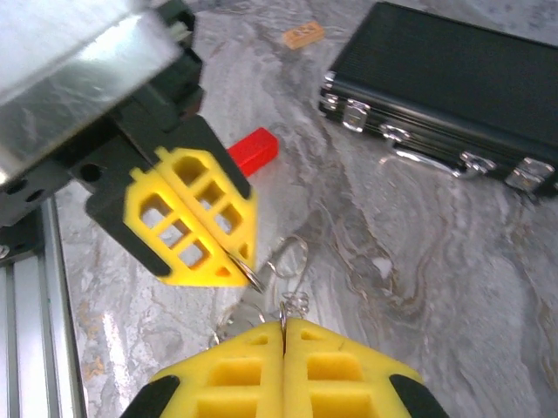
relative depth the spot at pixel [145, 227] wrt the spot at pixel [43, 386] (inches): -7
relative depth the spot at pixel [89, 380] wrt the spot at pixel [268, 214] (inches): -3
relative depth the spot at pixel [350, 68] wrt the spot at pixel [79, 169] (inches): 11
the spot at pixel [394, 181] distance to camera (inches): 16
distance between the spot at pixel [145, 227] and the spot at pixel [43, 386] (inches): 11
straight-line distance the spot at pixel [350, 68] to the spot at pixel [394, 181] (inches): 6
